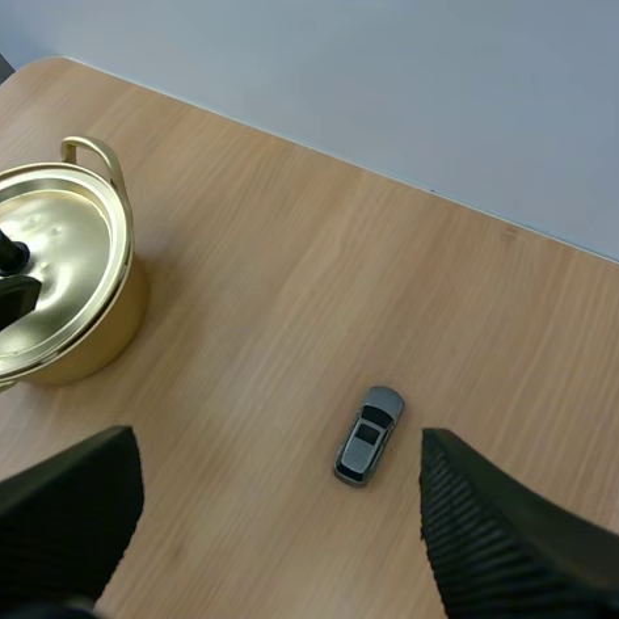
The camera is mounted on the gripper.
The small grey car seen at (x=358, y=455) — how long is it? Tell me briefly.
=> close to 6.6 centimetres
Test: the small grey car seen at (x=358, y=455) width greater than 0.99 centimetres? Return a boolean.
=> true
